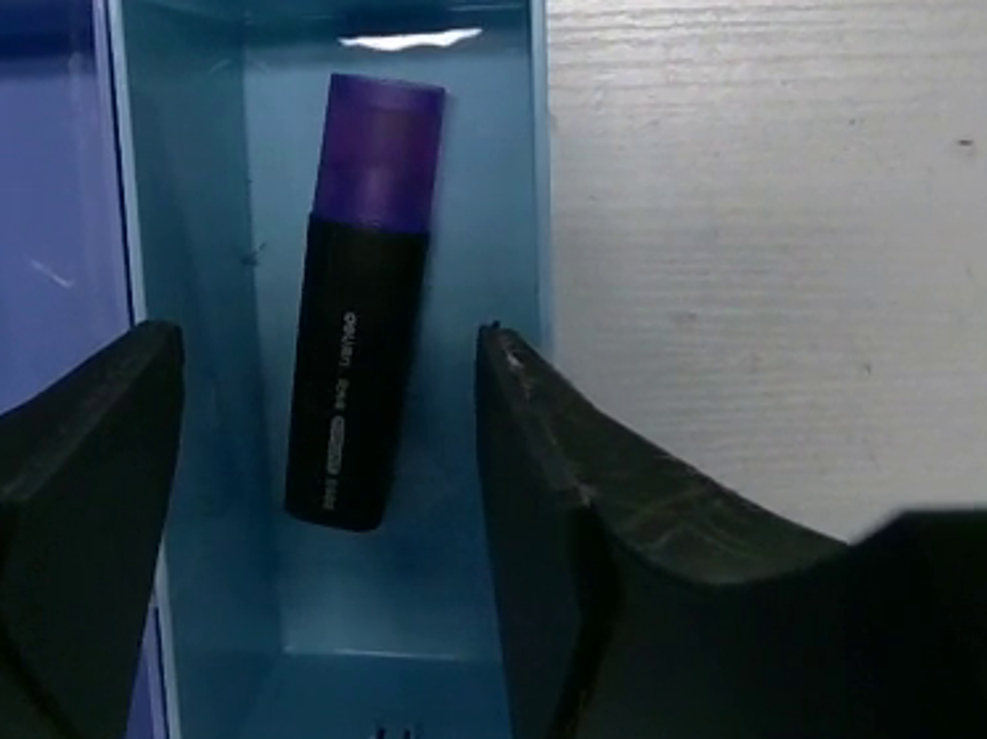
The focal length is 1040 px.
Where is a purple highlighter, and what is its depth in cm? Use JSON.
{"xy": [366, 242], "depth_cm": 22.8}
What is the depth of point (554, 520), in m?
0.083
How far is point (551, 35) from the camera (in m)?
0.237
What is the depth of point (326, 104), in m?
0.232
